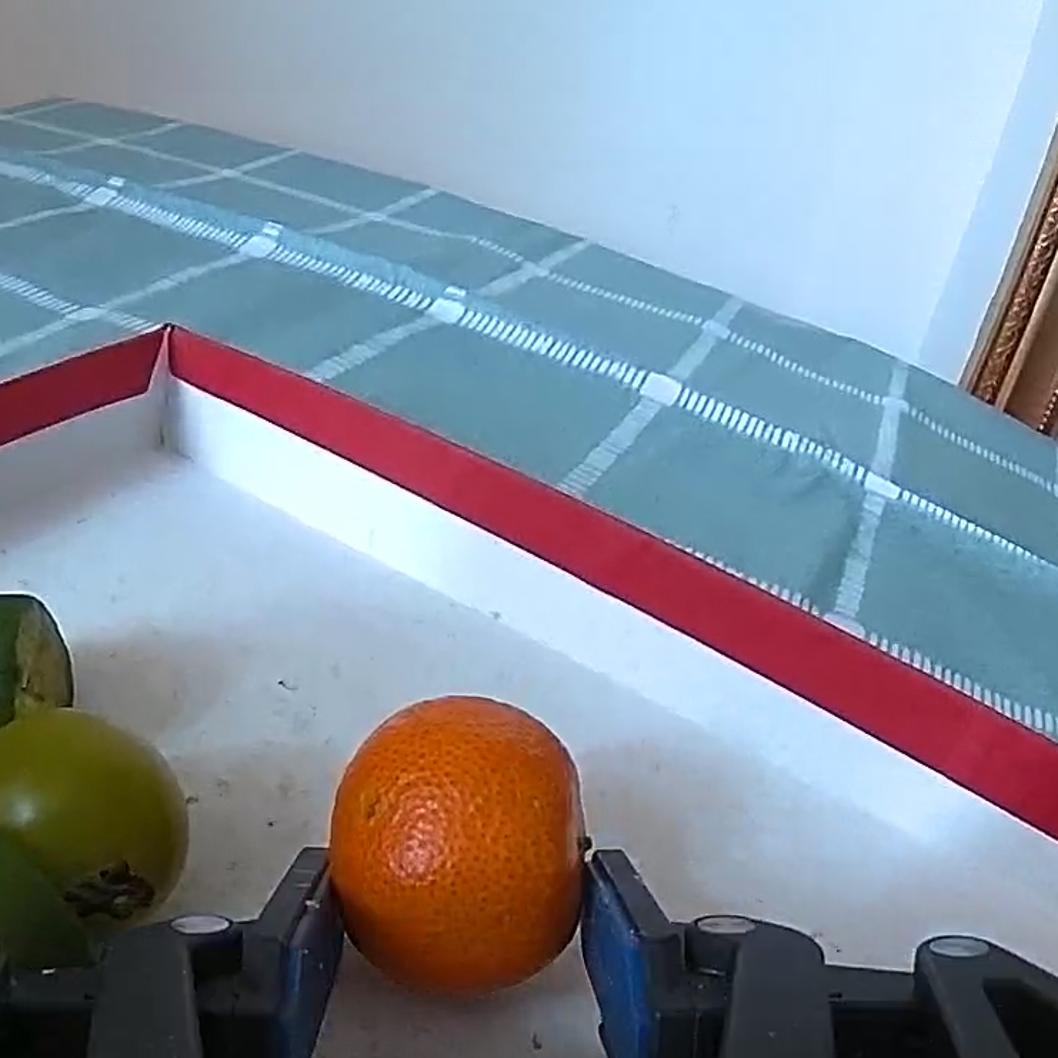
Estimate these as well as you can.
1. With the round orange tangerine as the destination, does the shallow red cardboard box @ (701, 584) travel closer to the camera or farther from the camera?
closer
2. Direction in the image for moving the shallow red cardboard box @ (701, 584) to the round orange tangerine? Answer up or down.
down
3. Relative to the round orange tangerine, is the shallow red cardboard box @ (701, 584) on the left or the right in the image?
right
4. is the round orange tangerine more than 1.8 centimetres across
yes
